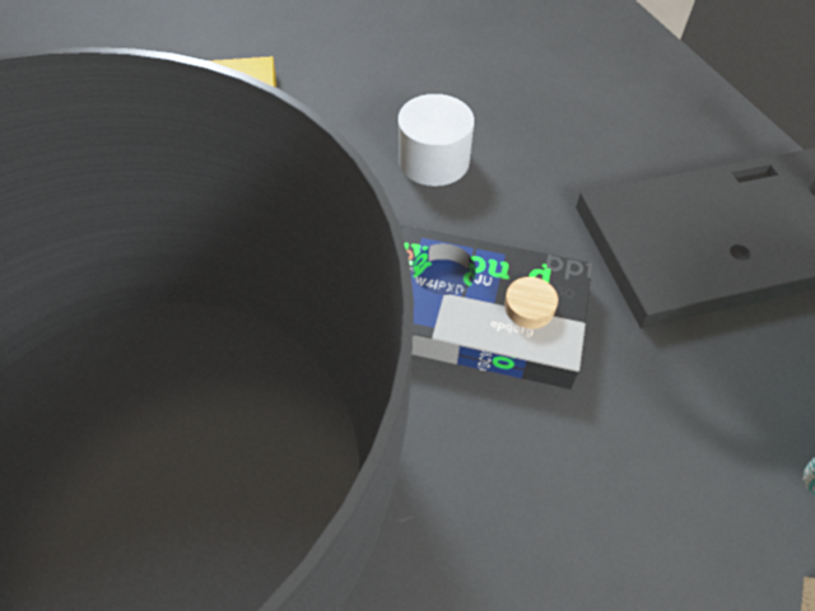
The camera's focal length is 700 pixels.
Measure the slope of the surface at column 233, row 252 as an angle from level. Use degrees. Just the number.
76
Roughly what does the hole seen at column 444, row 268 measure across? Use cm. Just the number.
3.0
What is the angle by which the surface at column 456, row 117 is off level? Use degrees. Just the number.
0
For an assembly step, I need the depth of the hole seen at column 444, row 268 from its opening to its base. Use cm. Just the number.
1.1
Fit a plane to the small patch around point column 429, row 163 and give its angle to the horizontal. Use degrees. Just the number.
90
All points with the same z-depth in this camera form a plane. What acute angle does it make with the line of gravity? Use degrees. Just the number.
55
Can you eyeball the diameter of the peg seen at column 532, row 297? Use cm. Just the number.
2.2
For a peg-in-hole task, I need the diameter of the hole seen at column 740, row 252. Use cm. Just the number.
1.0
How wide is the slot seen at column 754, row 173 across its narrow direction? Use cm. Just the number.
0.8
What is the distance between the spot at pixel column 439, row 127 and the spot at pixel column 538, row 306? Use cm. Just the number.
11.7
